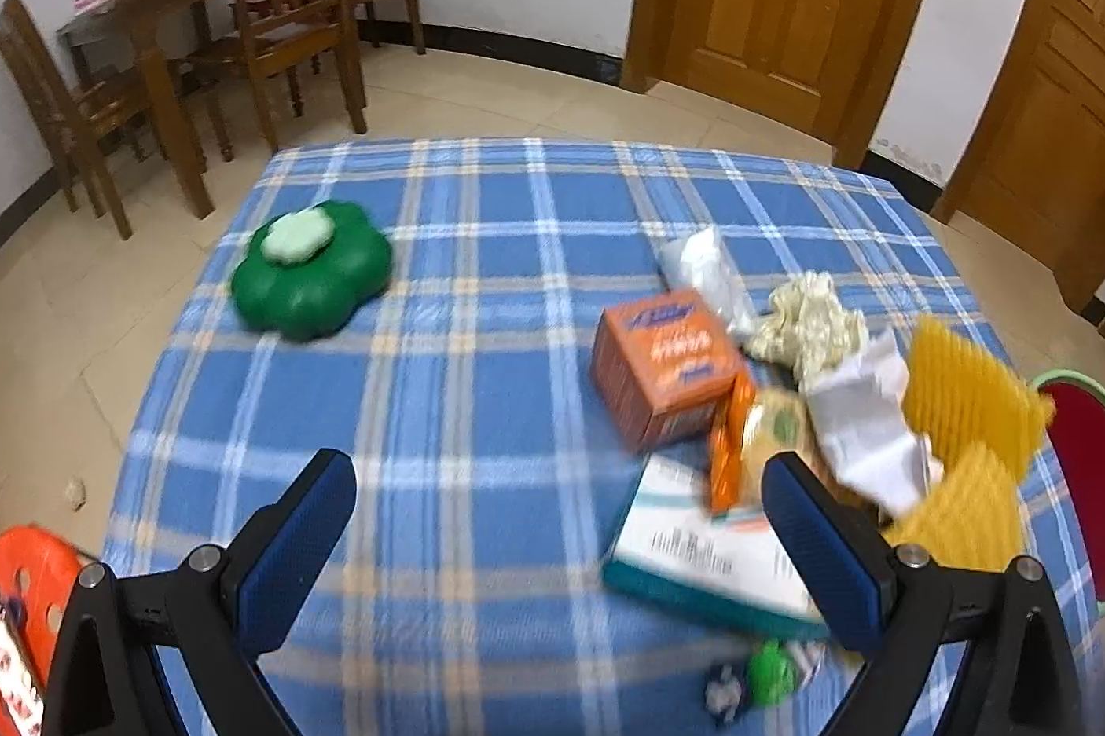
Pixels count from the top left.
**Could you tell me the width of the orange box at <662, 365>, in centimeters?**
5.9 centimeters

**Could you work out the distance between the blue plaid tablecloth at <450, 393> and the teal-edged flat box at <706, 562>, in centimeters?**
12.9 centimeters

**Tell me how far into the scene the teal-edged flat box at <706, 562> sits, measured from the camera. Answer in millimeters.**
142 millimeters

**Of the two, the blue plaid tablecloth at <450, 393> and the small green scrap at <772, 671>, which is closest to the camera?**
the small green scrap

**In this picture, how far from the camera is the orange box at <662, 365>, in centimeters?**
17.3 centimeters

